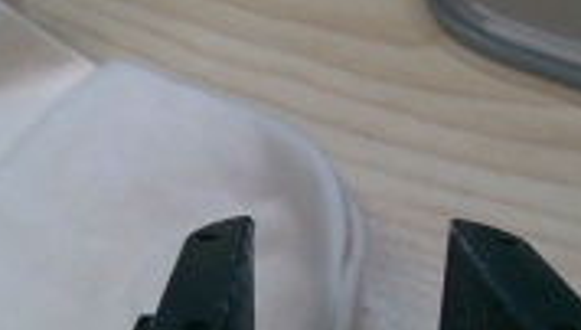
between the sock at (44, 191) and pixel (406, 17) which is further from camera pixel (406, 17)
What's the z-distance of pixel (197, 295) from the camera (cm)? 7.8 cm
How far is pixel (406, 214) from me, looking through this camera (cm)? 16.0 cm
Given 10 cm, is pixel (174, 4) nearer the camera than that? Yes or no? no
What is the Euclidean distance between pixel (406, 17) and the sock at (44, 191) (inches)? 4.3 in
